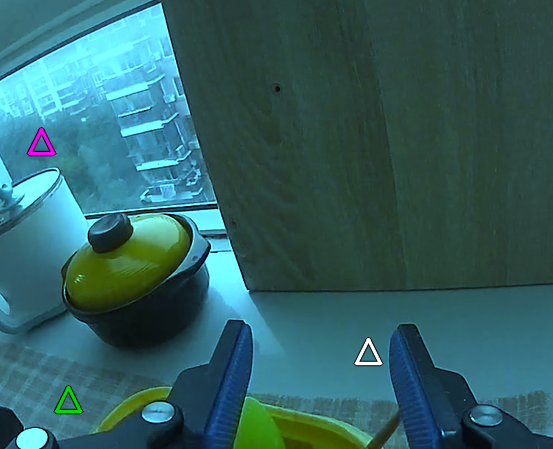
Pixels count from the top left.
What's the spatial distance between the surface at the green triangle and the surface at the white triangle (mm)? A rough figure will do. 316 millimetres
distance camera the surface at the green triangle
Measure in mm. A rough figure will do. 396 millimetres
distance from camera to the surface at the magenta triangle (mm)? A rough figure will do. 644 millimetres
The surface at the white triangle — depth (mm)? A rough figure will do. 354 millimetres
